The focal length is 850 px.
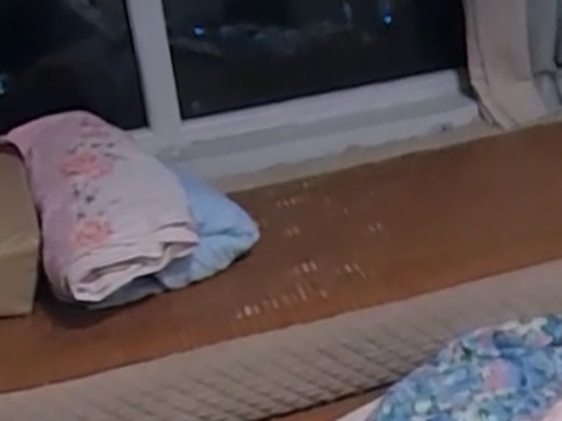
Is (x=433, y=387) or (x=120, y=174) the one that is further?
(x=120, y=174)

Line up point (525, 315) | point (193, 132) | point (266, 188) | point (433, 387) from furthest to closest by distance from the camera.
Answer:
point (193, 132)
point (266, 188)
point (525, 315)
point (433, 387)

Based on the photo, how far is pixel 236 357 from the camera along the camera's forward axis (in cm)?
129.7

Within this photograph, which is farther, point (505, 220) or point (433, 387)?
point (505, 220)

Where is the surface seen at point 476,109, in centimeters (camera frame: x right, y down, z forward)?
(48.5, -25.0, 211.0)

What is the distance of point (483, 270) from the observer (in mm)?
1377

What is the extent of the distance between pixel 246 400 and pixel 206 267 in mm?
243

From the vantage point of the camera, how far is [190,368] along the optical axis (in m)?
1.278

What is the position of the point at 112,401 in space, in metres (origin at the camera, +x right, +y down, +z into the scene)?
(-0.249, 0.283, 1.256)

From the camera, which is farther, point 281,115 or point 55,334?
point 281,115

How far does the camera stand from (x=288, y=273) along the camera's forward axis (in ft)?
4.820

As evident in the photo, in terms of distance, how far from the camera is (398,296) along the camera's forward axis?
1.341 m

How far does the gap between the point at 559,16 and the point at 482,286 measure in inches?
35.88

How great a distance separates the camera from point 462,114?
6.863ft

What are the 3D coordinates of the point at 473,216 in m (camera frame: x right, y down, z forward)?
(0.352, 0.011, 1.554)

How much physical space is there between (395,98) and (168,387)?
42.80 inches

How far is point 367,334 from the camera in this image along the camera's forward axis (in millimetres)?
1334

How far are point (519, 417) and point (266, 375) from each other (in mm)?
381

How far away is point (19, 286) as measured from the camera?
1.374 m

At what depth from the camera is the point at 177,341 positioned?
1.318 meters

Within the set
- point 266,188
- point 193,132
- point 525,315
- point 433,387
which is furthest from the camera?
point 193,132

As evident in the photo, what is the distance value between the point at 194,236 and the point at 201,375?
221 mm

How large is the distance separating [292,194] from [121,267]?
1.804 feet
